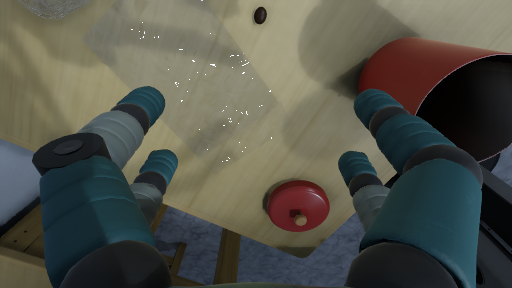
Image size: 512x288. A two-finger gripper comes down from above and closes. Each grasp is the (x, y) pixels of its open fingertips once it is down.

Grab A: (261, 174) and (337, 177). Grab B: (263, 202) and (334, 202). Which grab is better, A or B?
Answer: B

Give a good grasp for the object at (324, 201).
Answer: [[263, 212], [334, 201]]

